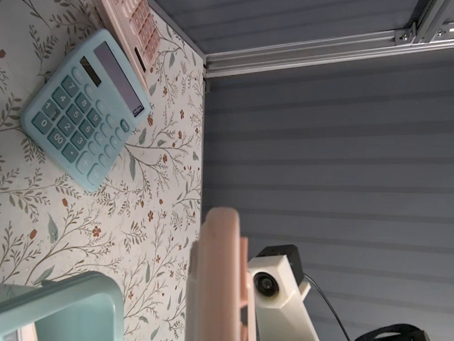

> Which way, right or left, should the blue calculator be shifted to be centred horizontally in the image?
right
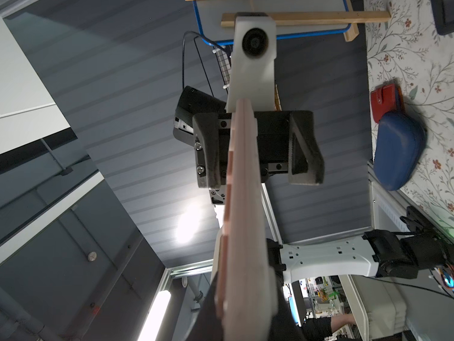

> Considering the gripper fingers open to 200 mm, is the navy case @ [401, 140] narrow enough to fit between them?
yes
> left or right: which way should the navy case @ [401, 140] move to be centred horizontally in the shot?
left
